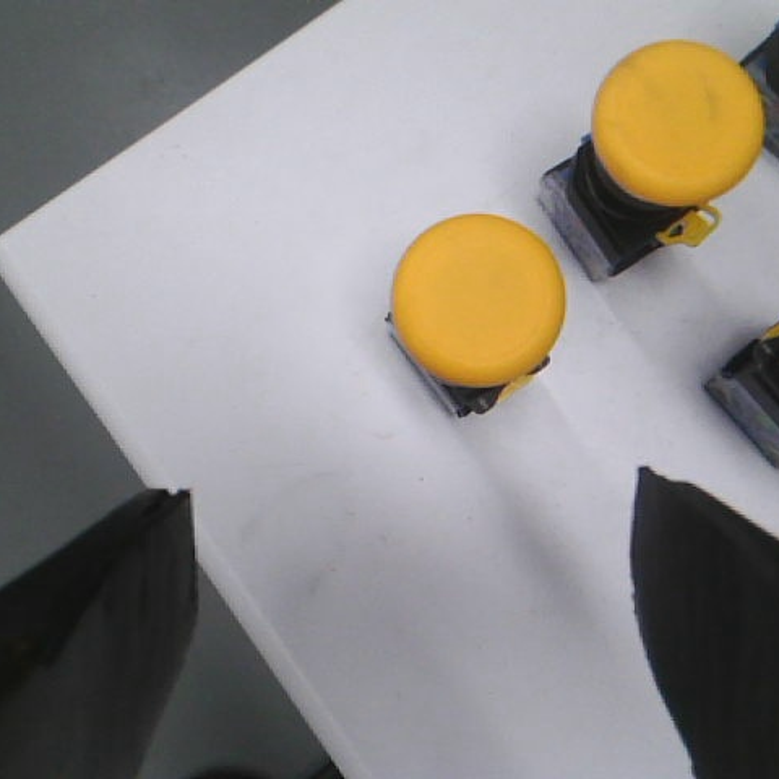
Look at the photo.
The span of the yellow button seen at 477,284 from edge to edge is 3.7 cm.
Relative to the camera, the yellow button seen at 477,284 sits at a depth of 17.0 cm.
